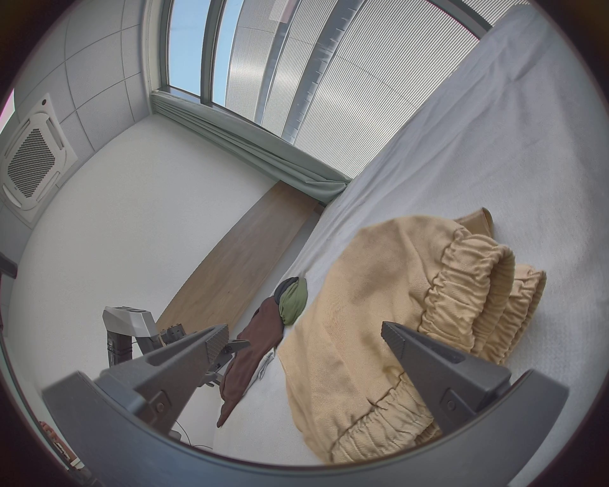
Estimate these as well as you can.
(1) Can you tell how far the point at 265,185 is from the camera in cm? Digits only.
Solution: 132.7
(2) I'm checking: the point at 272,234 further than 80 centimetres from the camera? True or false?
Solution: True
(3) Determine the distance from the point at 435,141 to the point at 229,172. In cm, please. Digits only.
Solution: 143.1
